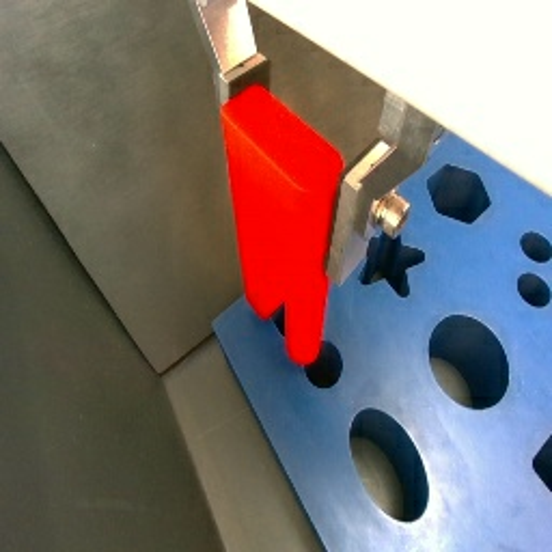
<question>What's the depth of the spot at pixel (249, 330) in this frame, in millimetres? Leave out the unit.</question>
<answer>211</answer>
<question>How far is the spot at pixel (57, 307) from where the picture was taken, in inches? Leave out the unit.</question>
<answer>7.3</answer>
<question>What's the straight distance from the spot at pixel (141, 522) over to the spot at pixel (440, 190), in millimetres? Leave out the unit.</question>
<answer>265</answer>
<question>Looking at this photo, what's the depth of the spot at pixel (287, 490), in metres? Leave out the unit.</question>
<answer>0.217</answer>
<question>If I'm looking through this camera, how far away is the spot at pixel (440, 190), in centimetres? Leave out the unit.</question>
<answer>26.7</answer>
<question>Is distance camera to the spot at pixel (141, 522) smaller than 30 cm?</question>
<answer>Yes</answer>
